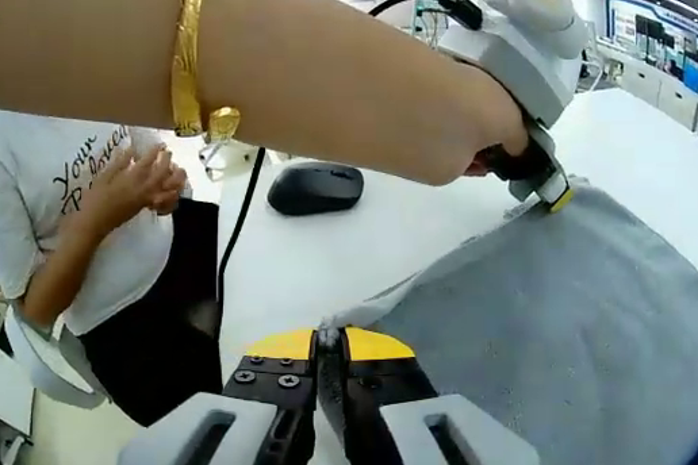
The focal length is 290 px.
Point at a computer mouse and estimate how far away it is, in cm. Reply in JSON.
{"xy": [315, 187], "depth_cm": 28.0}
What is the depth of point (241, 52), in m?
0.066
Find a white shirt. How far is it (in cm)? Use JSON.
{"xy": [133, 271], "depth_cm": 40.7}
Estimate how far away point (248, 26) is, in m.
0.064
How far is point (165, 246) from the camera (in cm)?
49.1
